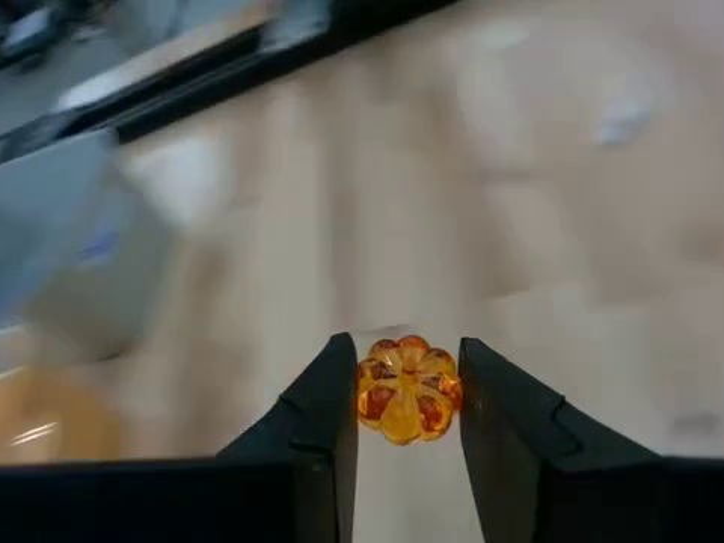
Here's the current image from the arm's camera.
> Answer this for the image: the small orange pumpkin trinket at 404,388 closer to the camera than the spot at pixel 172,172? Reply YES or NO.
YES
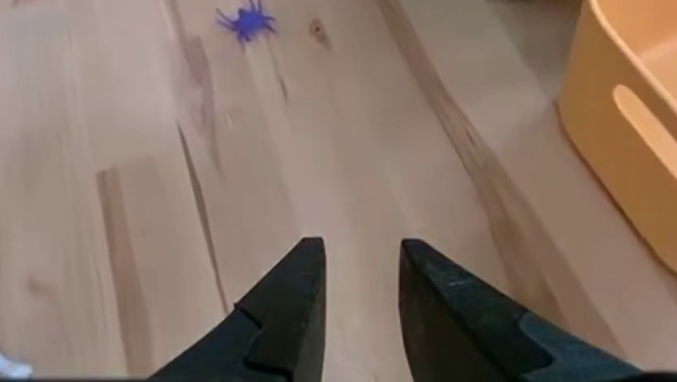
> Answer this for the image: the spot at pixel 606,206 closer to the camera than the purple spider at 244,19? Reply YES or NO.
YES
